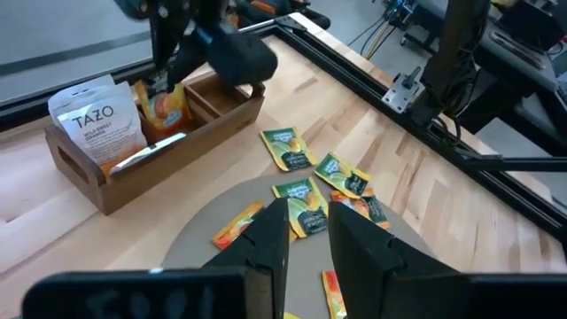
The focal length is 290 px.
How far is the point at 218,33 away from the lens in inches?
9.74

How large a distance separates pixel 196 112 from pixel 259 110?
9.2cm

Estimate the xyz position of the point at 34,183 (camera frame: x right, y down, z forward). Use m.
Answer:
(-0.241, 0.021, 0.272)

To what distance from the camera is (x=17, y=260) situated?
232mm

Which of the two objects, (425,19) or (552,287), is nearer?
(552,287)

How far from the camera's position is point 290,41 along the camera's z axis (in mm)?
631

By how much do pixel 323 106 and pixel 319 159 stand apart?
0.137m

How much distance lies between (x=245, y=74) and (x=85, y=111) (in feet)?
0.477

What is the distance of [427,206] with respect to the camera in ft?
1.523

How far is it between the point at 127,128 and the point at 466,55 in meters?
0.510

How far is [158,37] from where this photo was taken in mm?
268

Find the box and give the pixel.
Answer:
(190, 133)

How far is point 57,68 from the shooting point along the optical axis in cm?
147.1

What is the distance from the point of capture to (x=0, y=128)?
0.944 ft

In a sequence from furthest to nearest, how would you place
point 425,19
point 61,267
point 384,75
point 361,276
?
1. point 425,19
2. point 384,75
3. point 61,267
4. point 361,276

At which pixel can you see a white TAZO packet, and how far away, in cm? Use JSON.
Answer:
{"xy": [97, 120], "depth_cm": 25.8}

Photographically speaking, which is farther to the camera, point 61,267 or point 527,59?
point 527,59

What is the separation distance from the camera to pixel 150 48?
5.980 ft

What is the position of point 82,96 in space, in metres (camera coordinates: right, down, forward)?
(-0.182, -0.059, 0.255)
